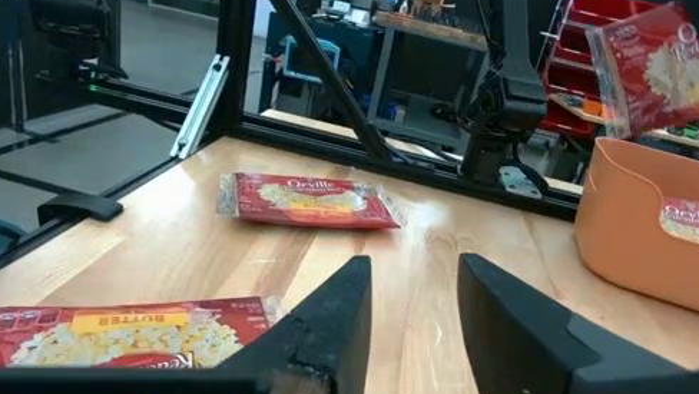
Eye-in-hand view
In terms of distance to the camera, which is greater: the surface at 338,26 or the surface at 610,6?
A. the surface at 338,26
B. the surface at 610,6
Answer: B. the surface at 610,6
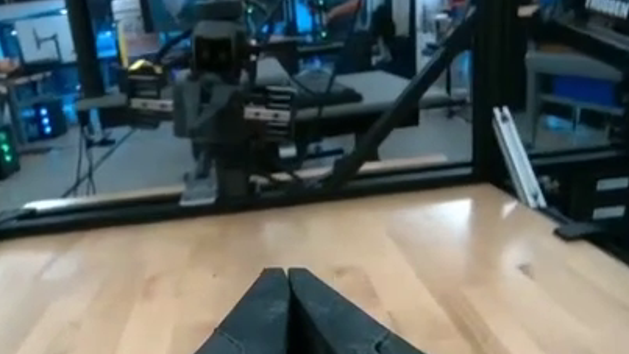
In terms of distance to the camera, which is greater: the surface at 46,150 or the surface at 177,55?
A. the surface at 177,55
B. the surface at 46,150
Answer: B. the surface at 46,150
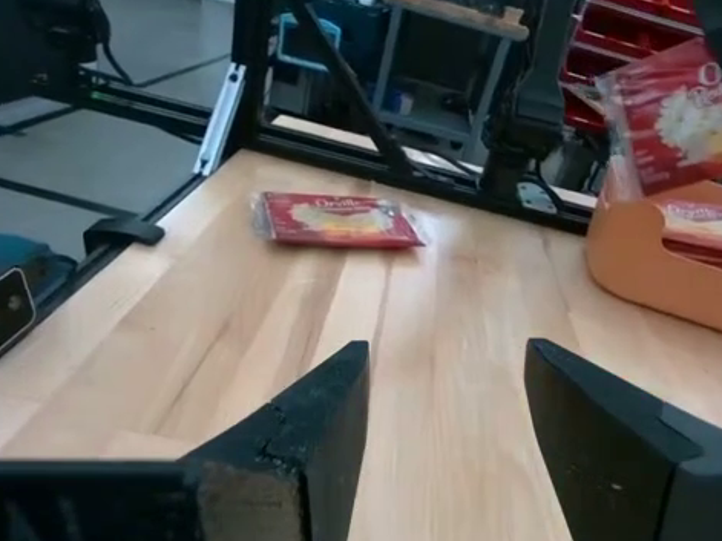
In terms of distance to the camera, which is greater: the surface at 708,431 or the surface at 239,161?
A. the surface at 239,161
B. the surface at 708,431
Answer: A. the surface at 239,161
